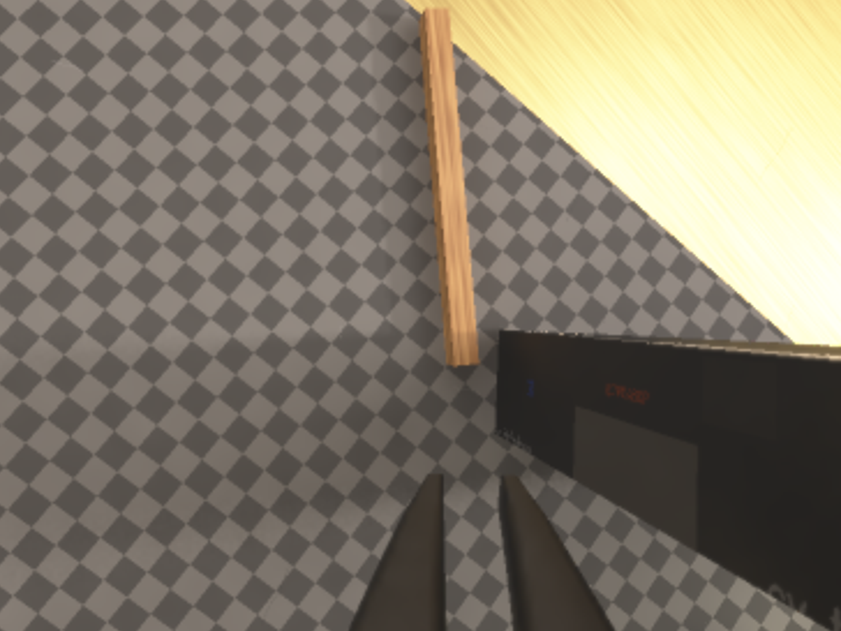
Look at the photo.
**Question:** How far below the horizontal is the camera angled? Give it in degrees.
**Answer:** 79

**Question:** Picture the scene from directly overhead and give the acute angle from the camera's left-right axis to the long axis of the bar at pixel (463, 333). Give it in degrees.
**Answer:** 85

